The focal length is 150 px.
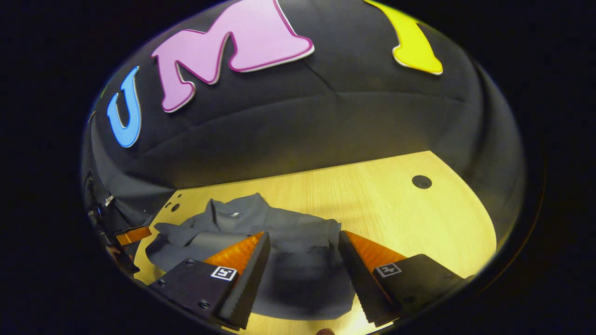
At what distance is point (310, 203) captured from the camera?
12.11 inches

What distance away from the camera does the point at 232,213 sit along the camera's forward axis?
31.9cm

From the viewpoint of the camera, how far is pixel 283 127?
29.3cm

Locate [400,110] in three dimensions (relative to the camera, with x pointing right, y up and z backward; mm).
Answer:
(224, 152, -249)

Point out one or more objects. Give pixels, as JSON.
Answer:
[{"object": "sleeve", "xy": [186, 232]}]

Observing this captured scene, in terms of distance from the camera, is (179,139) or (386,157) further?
(386,157)

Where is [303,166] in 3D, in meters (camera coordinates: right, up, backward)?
(0.012, 0.013, -0.391)

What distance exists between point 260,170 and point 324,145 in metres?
0.190

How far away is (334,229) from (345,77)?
0.296 meters

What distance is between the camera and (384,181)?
300 mm

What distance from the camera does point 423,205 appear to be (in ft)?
0.685

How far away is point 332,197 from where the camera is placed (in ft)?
1.006

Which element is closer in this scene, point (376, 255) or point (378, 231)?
point (376, 255)

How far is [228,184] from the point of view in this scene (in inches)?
17.63

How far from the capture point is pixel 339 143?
32.7 cm

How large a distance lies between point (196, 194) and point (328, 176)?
1.528 ft

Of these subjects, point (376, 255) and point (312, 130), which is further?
point (312, 130)
